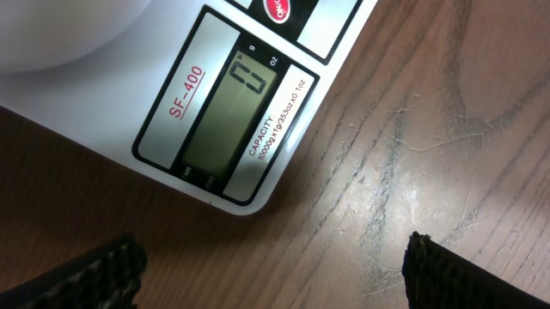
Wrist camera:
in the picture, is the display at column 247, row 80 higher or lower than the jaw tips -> higher
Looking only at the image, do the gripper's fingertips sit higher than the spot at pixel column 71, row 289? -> yes
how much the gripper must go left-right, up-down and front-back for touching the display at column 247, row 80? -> left 1.2 cm, then up 4.8 cm, then forward 5.0 cm
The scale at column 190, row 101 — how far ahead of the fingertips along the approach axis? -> 4.3 cm
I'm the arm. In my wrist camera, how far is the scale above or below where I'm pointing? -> up 4.1 cm
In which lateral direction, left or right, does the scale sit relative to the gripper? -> left
